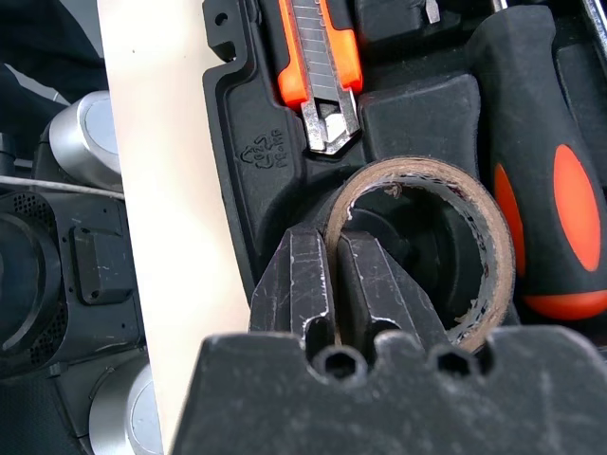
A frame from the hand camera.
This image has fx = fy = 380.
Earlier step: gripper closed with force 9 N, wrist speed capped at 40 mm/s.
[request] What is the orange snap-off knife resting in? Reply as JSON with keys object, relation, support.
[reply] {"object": "orange snap-off knife", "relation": "in", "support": "black molded tool case"}
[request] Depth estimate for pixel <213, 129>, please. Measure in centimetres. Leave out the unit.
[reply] 11.9
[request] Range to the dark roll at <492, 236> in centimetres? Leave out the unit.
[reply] 9.1
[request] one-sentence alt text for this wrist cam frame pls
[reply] A robot gripper closes around the rim of a roll of tape in a black tool case.
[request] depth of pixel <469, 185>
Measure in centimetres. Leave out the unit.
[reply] 9.2
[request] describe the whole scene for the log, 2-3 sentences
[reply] A dark, scuffed gripper reaches in from the bottom of the frame with its fingers on either side of a tape roll's wall. The roll sits in a black molded case alongside an orange utility knife and a black and orange handle. The case is on a pale tabletop, and black and silver robot-like hardware is visible past the table edge on the left.
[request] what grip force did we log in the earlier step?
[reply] 9 N
